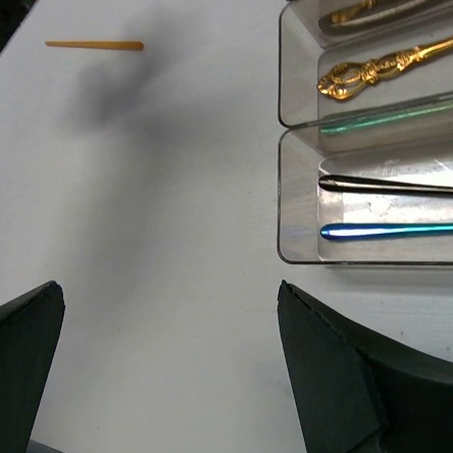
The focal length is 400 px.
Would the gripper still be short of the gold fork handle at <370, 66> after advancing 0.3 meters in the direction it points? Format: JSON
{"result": false}
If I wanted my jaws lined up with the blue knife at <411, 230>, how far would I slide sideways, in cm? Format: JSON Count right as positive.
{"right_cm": 14.1}
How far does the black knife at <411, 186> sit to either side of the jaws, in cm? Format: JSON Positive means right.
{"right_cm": 14.2}
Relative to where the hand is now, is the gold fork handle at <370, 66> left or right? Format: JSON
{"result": "right"}
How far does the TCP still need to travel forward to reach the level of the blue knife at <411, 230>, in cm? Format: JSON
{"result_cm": 7.7}
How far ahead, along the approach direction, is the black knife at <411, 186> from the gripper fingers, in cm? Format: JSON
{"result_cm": 9.9}
